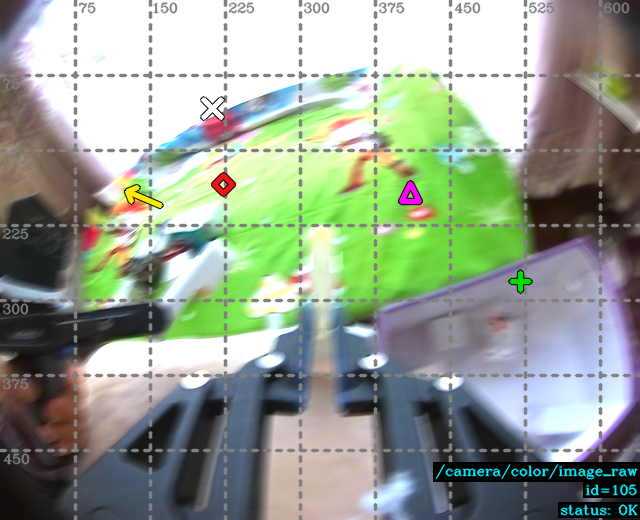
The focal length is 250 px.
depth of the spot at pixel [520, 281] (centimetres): 22.9
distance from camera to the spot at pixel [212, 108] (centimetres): 69.5
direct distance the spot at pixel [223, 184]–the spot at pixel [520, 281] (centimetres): 52.9
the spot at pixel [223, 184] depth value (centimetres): 46.0
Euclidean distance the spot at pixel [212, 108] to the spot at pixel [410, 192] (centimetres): 75.9
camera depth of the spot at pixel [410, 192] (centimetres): 30.7
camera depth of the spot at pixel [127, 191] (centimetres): 53.9
